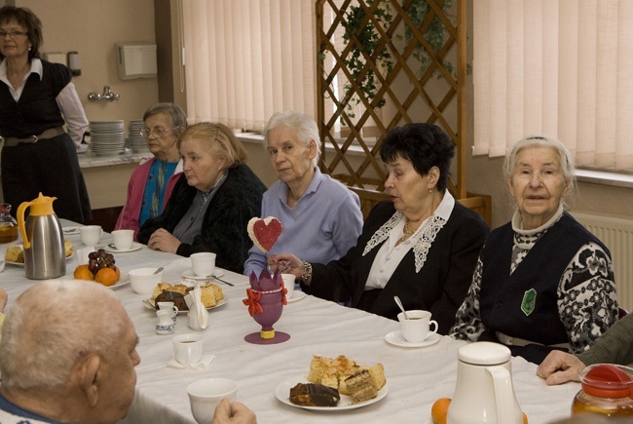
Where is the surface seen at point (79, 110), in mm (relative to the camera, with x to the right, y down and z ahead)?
(-1371, -586, 4957)

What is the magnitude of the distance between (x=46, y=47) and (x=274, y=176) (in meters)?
1.92

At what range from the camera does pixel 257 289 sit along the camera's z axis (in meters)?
2.17

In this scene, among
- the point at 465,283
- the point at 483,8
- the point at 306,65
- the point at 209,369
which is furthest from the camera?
the point at 306,65

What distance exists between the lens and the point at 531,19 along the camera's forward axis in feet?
13.2

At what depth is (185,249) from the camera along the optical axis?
3.34 metres

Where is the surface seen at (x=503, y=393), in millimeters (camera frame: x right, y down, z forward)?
(299, 289, 1367)

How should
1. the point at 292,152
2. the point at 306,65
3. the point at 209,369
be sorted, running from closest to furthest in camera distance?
the point at 209,369 < the point at 292,152 < the point at 306,65

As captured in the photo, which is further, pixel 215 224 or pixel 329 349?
pixel 215 224

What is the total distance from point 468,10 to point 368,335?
264 centimetres

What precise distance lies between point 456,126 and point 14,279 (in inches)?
99.1

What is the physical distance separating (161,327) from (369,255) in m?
0.82

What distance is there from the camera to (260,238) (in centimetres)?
274

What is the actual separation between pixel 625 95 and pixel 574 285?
181cm

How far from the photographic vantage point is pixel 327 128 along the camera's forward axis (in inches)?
203

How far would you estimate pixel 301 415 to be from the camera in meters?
1.70

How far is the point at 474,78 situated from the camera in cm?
435

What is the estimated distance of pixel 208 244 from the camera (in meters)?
3.32

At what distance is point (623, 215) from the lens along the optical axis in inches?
150

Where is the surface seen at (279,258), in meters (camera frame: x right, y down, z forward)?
(-0.12, 0.16, 2.89)

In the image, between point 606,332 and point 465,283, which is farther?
point 465,283

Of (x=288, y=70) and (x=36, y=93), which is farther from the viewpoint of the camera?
(x=288, y=70)

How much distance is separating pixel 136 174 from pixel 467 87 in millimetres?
1746
